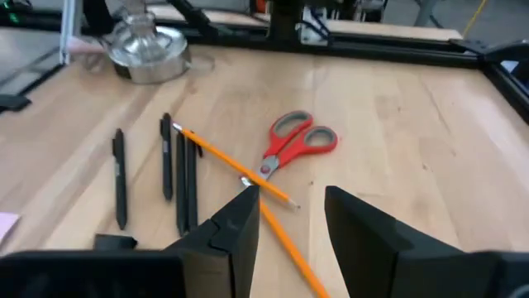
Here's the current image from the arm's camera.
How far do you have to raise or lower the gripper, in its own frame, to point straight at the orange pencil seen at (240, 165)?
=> Down by 61 millimetres
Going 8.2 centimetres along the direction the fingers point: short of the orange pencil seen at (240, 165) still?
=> Yes
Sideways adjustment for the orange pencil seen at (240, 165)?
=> Left by 39 millimetres
